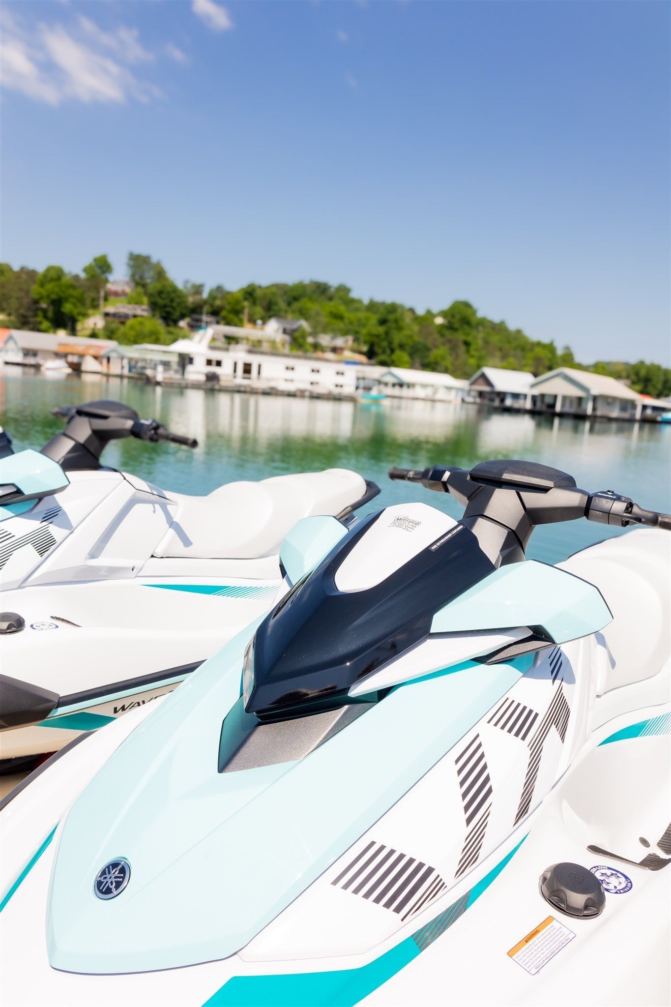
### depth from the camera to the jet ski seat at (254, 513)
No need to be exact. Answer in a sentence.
From where the picture was taken, the jet ski seat at (254, 513) is about 10 ft away.

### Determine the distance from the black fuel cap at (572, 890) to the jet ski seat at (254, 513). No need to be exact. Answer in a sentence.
From the black fuel cap at (572, 890) to the jet ski seat at (254, 513) it is 6 ft.

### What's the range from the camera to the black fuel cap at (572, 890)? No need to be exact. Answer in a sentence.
Looking through the camera, the black fuel cap at (572, 890) is about 5 ft away.

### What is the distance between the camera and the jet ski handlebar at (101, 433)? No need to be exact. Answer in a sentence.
From the lens, the jet ski handlebar at (101, 433) is about 10 ft away.

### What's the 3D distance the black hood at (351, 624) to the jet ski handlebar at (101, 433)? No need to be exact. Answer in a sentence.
The jet ski handlebar at (101, 433) lies at a distance from the black hood at (351, 624) of about 6 ft.

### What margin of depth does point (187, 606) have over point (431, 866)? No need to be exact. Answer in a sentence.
Measured from the camera, point (187, 606) sits behind point (431, 866) by 5 ft.

